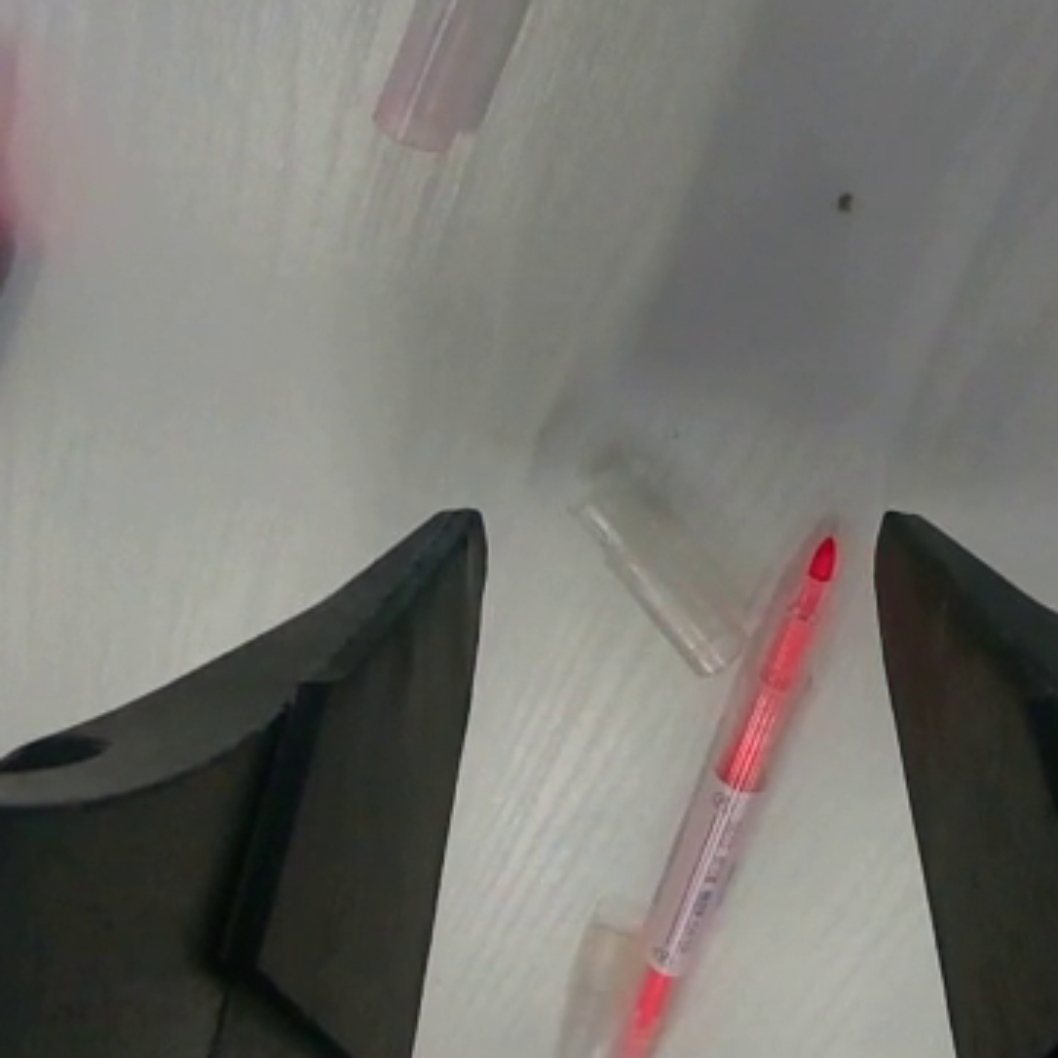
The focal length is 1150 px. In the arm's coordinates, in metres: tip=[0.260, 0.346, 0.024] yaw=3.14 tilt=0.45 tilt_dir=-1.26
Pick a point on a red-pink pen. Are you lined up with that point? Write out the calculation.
Red-pink pen: at (708, 846)
Where the gripper would land: (692, 478)
Gap right in the picture ≈ 0.002 m
Gap up in the picture ≈ -0.075 m
Picture right, in the arm's axes = (cos(yaw), sin(yaw)) = (cos(3.14), sin(3.14)) = (-1.000, 0.002)
Picture up, in the arm's axes = (-sin(yaw), cos(yaw)) = (-0.002, -1.000)
Move = gap right · picture right + gap up · picture up = 0.002 · (-1.000, 0.002) + (-0.075) · (-0.002, -1.000) = (-0.002, 0.075) m
Target = tip + move = (0.260, 0.346) + (-0.002, 0.075) = (0.258, 0.421) m
Distance to move = √((-0.002)² + 0.075²) = 0.075 m
Lined up (within 0.02 m)? 0.075 ≥ 0.02, so no
